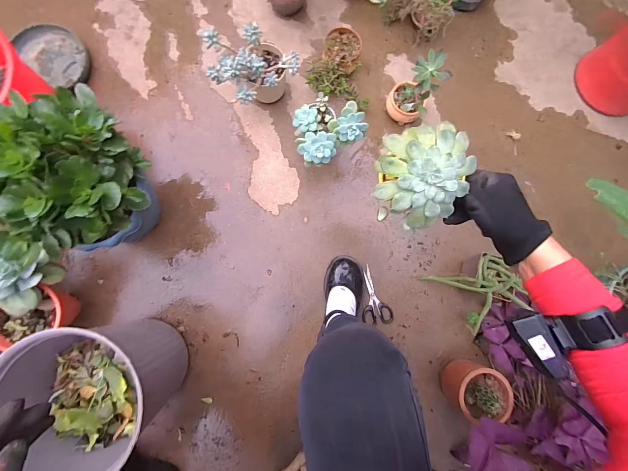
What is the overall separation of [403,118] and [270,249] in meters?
0.499

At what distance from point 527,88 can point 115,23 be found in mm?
1193

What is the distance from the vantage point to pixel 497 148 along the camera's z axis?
2.700ft

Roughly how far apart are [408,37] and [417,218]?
76.0 centimetres

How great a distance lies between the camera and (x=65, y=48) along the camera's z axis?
0.788 m

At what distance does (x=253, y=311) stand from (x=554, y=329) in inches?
24.03

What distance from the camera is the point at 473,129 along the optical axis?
0.855 metres

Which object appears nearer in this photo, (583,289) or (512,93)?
(583,289)

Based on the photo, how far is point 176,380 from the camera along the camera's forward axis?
679 millimetres

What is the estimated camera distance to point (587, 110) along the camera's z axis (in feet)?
2.741

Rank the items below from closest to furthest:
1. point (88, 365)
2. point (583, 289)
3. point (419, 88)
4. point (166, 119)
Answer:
1. point (583, 289)
2. point (88, 365)
3. point (419, 88)
4. point (166, 119)

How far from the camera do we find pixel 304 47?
838 mm

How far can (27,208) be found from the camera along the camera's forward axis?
43.7 centimetres

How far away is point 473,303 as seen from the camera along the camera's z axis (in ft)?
2.433

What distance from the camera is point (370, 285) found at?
764 mm

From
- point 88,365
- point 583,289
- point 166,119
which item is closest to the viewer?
point 583,289

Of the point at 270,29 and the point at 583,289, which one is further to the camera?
the point at 270,29

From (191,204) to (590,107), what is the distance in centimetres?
115.3

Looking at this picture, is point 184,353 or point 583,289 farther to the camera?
point 184,353

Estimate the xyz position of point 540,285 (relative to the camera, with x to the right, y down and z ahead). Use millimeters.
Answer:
(253, 56, 326)

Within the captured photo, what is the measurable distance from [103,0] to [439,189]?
107.7cm

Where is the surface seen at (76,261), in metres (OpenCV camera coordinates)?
(-0.594, 0.066, 0.736)

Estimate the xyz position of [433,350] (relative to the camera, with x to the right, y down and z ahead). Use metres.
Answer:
(0.306, 0.295, 0.753)
